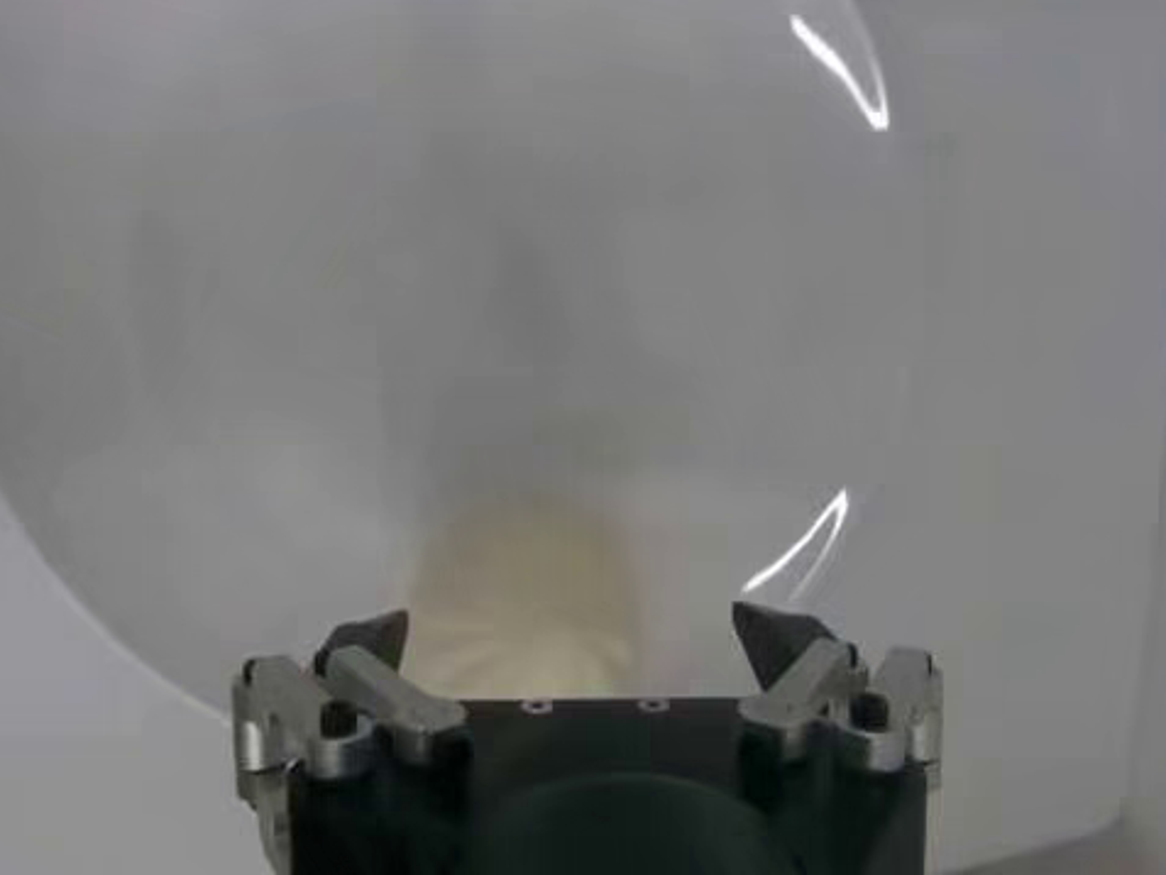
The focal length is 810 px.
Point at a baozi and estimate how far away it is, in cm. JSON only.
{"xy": [534, 600], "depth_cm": 28.9}
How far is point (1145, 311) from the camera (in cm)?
36.9
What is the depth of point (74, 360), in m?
0.230
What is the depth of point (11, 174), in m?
0.214
